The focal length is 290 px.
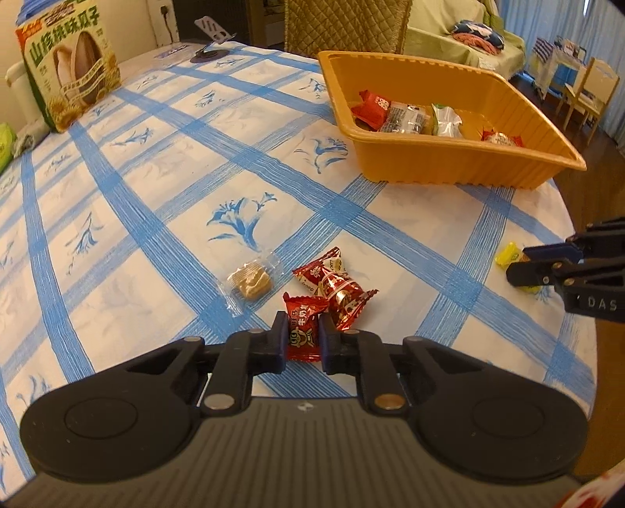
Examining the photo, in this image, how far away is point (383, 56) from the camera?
301mm

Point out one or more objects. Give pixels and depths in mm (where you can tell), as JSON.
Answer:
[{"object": "clear-wrapped brown sweet", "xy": [250, 279]}, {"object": "blue-checked worktop", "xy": [156, 195], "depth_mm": 252}, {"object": "small red candy", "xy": [304, 331], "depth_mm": 143}, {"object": "twisted red candy", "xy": [335, 289], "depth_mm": 169}]

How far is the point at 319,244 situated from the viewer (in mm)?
215

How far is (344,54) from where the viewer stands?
30.1cm

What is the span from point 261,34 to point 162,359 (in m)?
3.166

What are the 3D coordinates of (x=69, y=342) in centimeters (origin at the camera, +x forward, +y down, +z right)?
(16.6, 7.6, -18.7)

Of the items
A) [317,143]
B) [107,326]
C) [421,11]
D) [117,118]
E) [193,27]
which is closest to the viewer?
[107,326]

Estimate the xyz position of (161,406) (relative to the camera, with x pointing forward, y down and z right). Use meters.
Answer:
(0.054, 0.036, -0.033)

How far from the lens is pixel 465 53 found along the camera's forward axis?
4.060 ft

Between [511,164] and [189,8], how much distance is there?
3.480ft

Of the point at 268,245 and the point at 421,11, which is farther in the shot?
the point at 421,11

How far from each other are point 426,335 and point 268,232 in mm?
136

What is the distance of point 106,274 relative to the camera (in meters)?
0.202

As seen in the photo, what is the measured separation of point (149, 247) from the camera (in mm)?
217

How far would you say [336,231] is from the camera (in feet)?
0.725

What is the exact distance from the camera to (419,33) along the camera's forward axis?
1.355 meters

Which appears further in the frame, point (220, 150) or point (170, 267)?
point (220, 150)

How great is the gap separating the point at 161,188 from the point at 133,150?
0.107 meters
